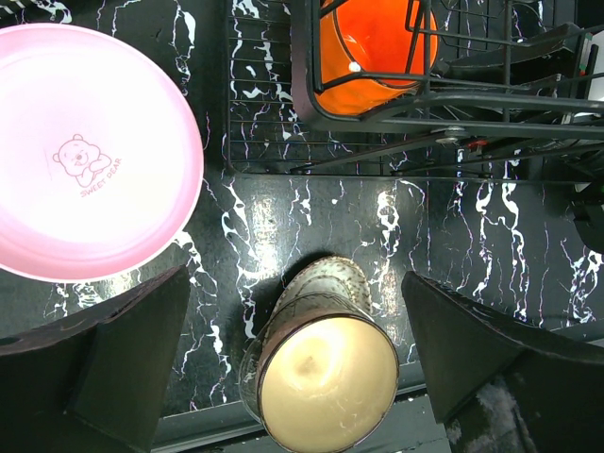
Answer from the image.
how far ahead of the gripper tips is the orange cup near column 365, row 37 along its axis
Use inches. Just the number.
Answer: 10.1
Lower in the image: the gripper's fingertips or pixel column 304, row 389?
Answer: pixel column 304, row 389
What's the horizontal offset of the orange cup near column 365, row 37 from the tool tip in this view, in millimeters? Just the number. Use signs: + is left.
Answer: -55
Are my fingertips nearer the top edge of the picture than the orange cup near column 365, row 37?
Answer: no
